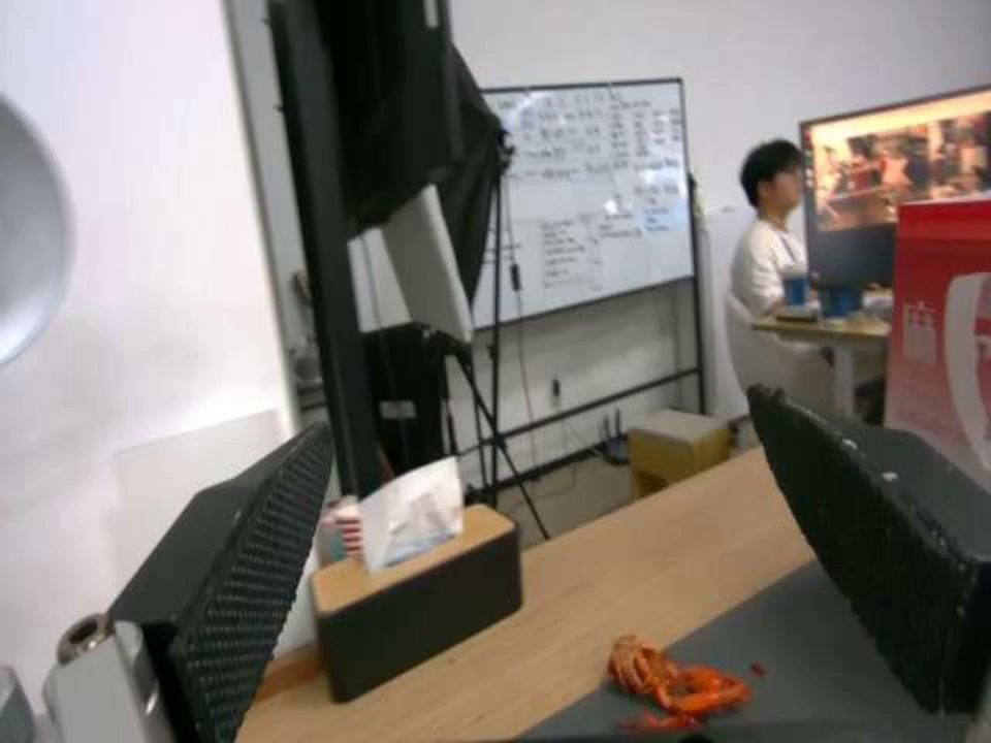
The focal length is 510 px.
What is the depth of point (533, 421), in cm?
303.5
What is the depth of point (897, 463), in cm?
8.2
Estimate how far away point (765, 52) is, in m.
3.29
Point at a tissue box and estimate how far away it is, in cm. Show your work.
Pixel: (387, 620)
Edge pixels: (319, 641), (520, 557)
Size in the image = √((520 − 319)² + (641 − 557)²) = 218 px
Real size ≈ 22.7 cm
Depth = focal length × real size / size in the image = 510 × 22.7 / 218 = 53.1 cm
